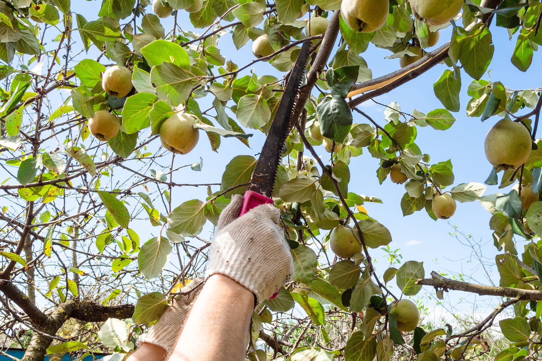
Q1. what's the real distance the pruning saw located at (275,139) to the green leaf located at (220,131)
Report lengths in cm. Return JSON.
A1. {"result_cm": 16.9}

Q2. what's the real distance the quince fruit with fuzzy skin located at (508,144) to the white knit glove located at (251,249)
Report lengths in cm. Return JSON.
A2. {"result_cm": 41.9}

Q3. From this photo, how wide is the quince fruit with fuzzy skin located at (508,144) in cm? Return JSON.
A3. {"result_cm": 7.5}

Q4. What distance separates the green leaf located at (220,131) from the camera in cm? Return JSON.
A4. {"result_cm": 57.6}

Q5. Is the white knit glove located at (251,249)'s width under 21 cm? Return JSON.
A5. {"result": true}

